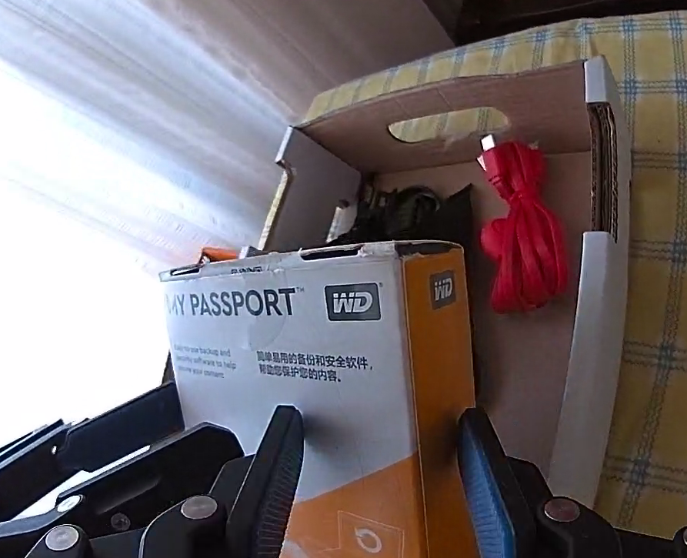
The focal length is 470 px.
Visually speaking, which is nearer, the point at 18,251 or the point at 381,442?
the point at 381,442

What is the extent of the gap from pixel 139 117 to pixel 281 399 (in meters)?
0.387

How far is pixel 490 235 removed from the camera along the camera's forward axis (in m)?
0.198

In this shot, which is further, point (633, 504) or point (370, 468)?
point (633, 504)

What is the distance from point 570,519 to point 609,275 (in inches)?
3.25

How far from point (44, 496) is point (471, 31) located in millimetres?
671

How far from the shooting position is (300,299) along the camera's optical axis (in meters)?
0.118

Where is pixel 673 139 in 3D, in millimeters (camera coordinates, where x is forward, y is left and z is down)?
(179, -155, -69)

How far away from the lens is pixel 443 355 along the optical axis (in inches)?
4.38

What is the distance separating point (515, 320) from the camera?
0.202 metres

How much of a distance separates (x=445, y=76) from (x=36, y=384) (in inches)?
19.65

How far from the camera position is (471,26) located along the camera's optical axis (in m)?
0.570

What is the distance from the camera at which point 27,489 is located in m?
0.142

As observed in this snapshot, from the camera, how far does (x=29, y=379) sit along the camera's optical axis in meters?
0.429

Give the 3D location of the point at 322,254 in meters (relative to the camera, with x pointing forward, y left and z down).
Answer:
(0.117, 0.005, -0.006)

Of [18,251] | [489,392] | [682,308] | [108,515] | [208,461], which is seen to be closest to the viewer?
[108,515]

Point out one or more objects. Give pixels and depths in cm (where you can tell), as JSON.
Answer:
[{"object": "cardboard box", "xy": [589, 386], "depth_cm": 11.5}, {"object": "red coiled cable", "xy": [525, 255]}]

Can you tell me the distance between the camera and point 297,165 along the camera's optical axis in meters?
0.269
